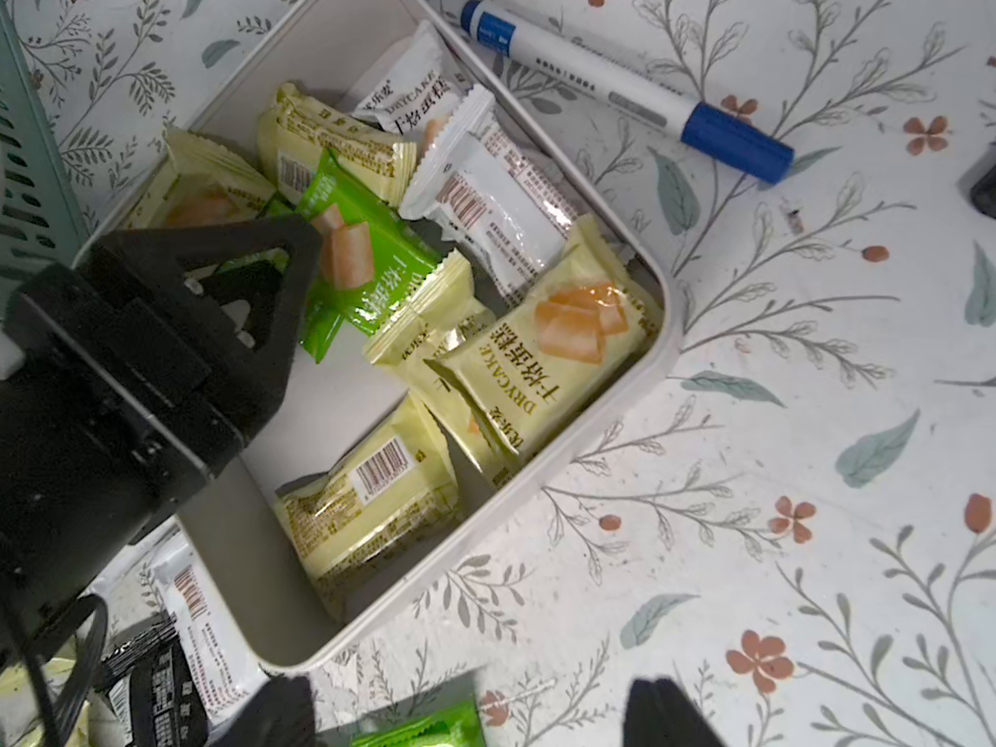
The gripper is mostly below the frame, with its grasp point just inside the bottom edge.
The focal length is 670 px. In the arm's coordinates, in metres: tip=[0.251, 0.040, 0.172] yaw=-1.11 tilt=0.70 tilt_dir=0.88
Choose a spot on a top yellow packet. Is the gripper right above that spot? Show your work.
Top yellow packet: pixel (534, 368)
Going straight down, the gripper lands at: (621, 555)
Gap right in the image ≈ -0.023 m
Gap up in the image ≈ 0.062 m
Image right, in the arm's axes = (cos(yaw), sin(yaw)) = (cos(-1.11), sin(-1.11)) = (0.445, -0.896)
Image up, in the arm's axes = (-sin(yaw), cos(yaw)) = (0.896, 0.445)
Move = gap right × image right + gap up × image up = -0.023 × (0.445, -0.896) + 0.062 × (0.896, 0.445) = (0.045, 0.048) m
Target = tip + move = (0.251, 0.040) + (0.045, 0.048) = (0.296, 0.088) m
Distance to move = √(0.045² + 0.048²) = 0.066 m
Lined up (within 0.02 m)? 0.066 ≥ 0.02, so no
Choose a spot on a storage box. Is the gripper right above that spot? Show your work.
Storage box: pixel (362, 10)
Going straight down, the gripper lands at: (621, 555)
Gap right in the image ≈ -0.094 m
Gap up in the image ≈ 0.202 m
Image right, in the arm's axes = (cos(yaw), sin(yaw)) = (cos(-1.11), sin(-1.11)) = (0.445, -0.896)
Image up, in the arm's axes = (-sin(yaw), cos(yaw)) = (0.896, 0.445)
Move = gap right × image right + gap up × image up = -0.094 × (0.445, -0.896) + 0.202 × (0.896, 0.445) = (0.139, 0.174) m
Target = tip + move = (0.251, 0.040) + (0.139, 0.174) = (0.390, 0.214) m
Distance to move = √(0.139² + 0.174²) = 0.223 m
Lined up (within 0.02 m)? 0.223 ≥ 0.02, so no
